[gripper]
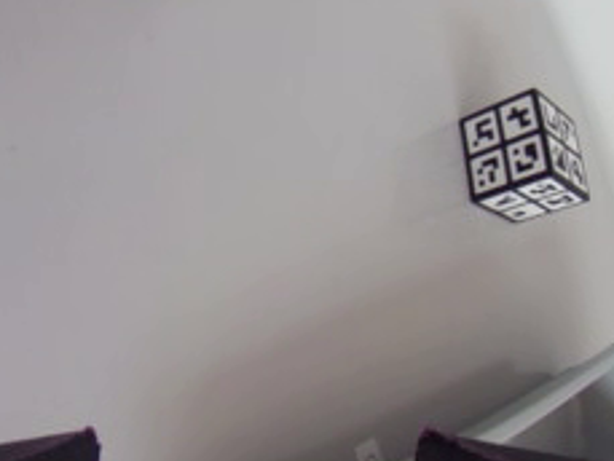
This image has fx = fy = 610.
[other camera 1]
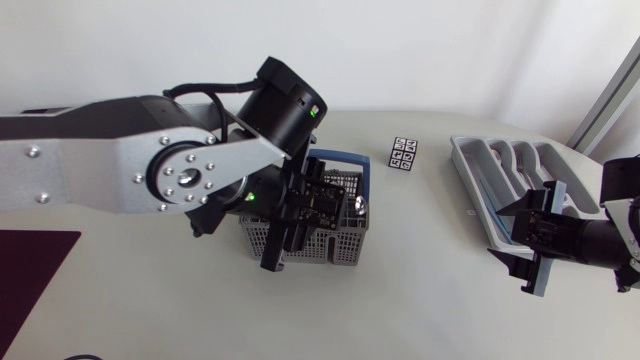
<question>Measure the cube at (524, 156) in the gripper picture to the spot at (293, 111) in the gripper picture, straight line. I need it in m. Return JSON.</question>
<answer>{"estimate_m": 0.152}</answer>
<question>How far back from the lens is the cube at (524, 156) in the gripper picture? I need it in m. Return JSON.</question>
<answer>{"estimate_m": 0.352}</answer>
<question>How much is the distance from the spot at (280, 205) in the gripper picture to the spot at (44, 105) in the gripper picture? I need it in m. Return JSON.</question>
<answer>{"estimate_m": 0.109}</answer>
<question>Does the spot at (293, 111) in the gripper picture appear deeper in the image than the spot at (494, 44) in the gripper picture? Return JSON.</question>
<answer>{"estimate": false}</answer>
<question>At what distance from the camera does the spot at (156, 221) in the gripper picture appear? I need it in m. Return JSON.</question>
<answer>{"estimate_m": 0.219}</answer>
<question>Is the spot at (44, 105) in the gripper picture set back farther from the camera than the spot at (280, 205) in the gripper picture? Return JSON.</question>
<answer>{"estimate": false}</answer>
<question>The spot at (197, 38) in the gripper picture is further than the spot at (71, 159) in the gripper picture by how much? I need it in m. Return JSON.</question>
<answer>{"estimate_m": 0.056}</answer>
